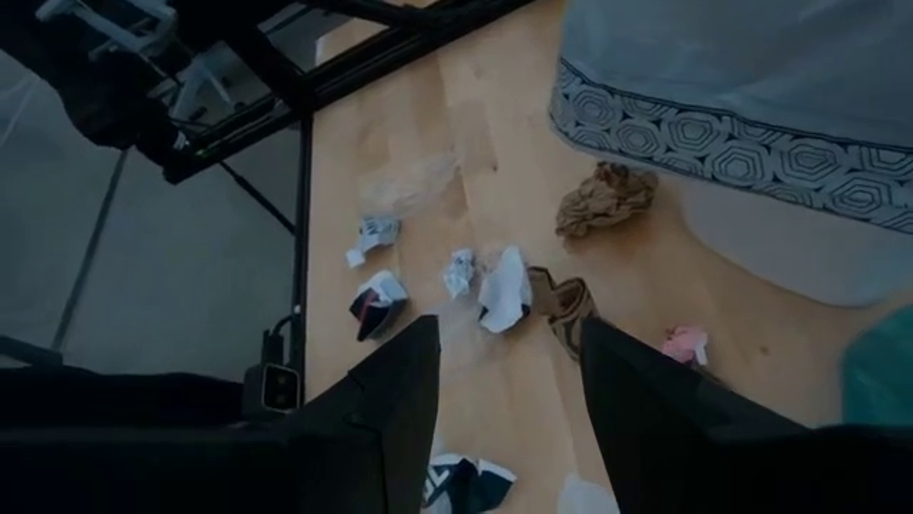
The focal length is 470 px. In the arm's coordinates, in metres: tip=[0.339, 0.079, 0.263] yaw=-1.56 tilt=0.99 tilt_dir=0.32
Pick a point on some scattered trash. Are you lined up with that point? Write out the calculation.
Scattered trash: at (502, 287)
Going straight down, the gripper lands at: (638, 477)
Error right in the picture ~ -0.081 m
Error up in the picture ~ 0.152 m
Picture right, in the arm's axes = (cos(yaw), sin(yaw)) = (cos(-1.56), sin(-1.56)) = (0.011, -1.000)
Picture up, in the arm's axes = (-sin(yaw), cos(yaw)) = (1.000, 0.011)
Move = error right * picture right + error up * picture up = -0.081 * (0.011, -1.000) + 0.152 * (1.000, 0.011) = (0.151, 0.083) m
Goal = tip + move = (0.339, 0.079) + (0.151, 0.083) = (0.490, 0.162) m
Length of the move = sqrt(0.151**2 + 0.083**2) = 0.172 m
Lined up (within 0.02 m)? 0.172 >= 0.02, so no
